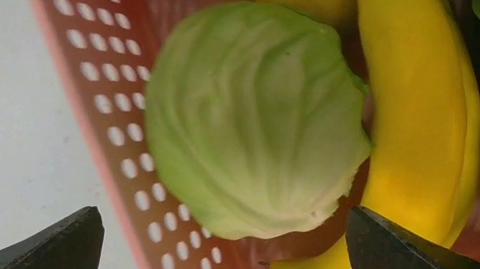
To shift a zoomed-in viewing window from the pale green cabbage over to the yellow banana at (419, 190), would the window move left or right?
right
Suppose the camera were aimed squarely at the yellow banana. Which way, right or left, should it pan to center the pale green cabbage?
left
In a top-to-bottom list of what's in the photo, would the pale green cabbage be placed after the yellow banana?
no
